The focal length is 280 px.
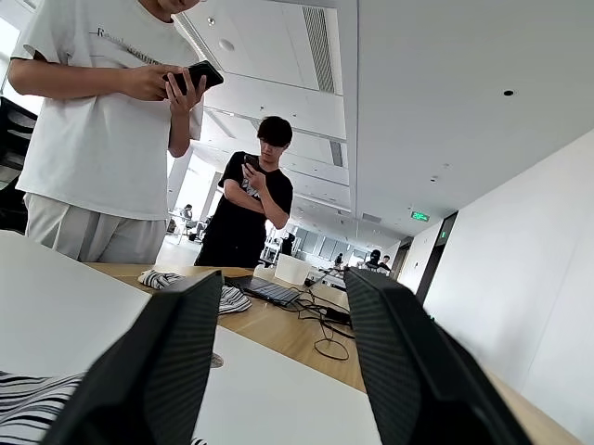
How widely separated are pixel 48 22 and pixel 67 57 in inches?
3.01

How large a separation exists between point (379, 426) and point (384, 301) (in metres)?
0.034

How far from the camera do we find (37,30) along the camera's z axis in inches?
24.62

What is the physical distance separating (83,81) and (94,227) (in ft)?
1.188

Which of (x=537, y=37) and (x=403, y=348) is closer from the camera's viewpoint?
(x=403, y=348)

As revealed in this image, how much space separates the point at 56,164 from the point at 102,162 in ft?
0.330

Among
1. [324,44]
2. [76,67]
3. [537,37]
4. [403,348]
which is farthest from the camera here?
[324,44]

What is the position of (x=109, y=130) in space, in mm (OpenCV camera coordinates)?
(-484, -297, 739)

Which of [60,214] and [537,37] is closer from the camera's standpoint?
[60,214]

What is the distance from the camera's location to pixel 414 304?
0.225ft

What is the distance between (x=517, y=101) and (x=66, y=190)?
2275 mm

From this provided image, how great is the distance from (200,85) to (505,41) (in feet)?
5.142

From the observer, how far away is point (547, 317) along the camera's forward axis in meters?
1.471

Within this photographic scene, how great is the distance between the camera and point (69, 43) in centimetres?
66.6

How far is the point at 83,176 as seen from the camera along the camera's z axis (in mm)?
723

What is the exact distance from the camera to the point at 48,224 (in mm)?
720

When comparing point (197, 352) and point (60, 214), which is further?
point (60, 214)

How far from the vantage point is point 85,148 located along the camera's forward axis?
28.18 inches

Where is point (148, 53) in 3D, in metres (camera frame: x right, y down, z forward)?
(-0.398, -0.520, 0.769)

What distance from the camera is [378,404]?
74mm

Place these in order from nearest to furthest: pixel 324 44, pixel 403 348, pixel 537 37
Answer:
pixel 403 348 → pixel 537 37 → pixel 324 44

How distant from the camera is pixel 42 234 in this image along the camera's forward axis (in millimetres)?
720

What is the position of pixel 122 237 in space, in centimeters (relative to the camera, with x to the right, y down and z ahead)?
(-50.6, -1.6, 83.2)
